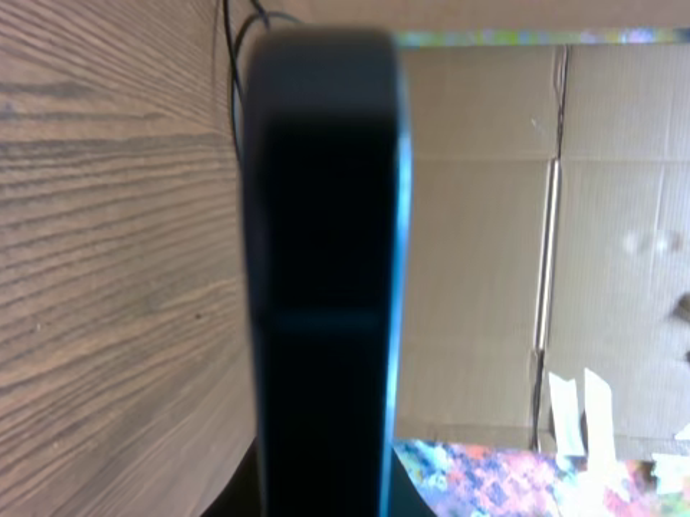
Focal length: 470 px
Operator: which is nearer, the surface at (224,131) or the surface at (595,420)
Tell me briefly.
Robot: The surface at (224,131) is the nearer one.
Operator: I want to know how far the surface at (595,420) is from the surface at (442,35). [cm] Tell me briefly.
Robot: About 84.3 centimetres apart.
Operator: How far does the surface at (442,35) lie from the point of view of this shot, in cm? Tell me briefly.
Robot: It's roughly 90.3 centimetres from the lens.
Operator: Say the depth of the surface at (521,378). [cm] Tell me briefly.
Robot: The camera is 99.0 centimetres from the surface at (521,378).
Operator: In this picture, how far from the camera is the surface at (679,241), in cm? Tell me briefly.
Robot: Roughly 92.1 centimetres from the viewpoint.
Operator: What's the depth to the surface at (476,455), in cm? Tell me briefly.
Robot: About 102.6 centimetres.
Operator: What's the spatial distance between the surface at (502,249) and the surface at (521,378), in cm? Tell me briefly.
Robot: Close to 27.8 centimetres.
